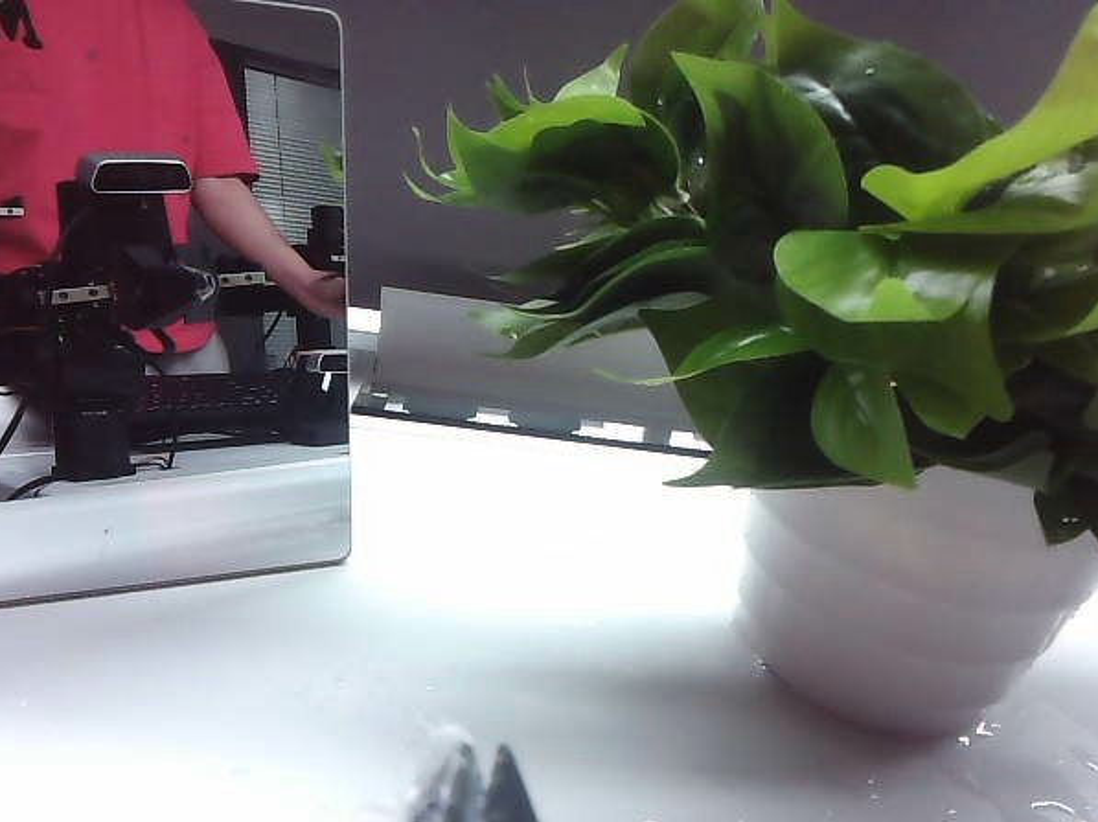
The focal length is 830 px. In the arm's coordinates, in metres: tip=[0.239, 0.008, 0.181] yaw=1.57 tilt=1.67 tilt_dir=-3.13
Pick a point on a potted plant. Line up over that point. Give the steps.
Potted plant: pixel (876, 368)
Going straight down, the gripper lands: below the picture
Gap right in the picture: about 0.088 m
Gap up in the picture: about 0.133 m
Picture right, in the arm's axes = (cos(yaw), sin(yaw)) = (cos(1.57), sin(1.57)) = (0.001, 1.000)
Picture up, in the arm's axes = (-sin(yaw), cos(yaw)) = (-1.000, 0.001)
Move = gap right * picture right + gap up * picture up = 0.088 * (0.001, 1.000) + 0.133 * (-1.000, 0.001) = (-0.133, 0.088) m
New position = tip + move = (0.239, 0.008) + (-0.133, 0.088) = (0.106, 0.096) m
Distance to move = sqrt((-0.133)^2 + 0.088^2) = 0.159 m
Lined up before moving (within 0.02 m)? 0.159 >= 0.02, so no
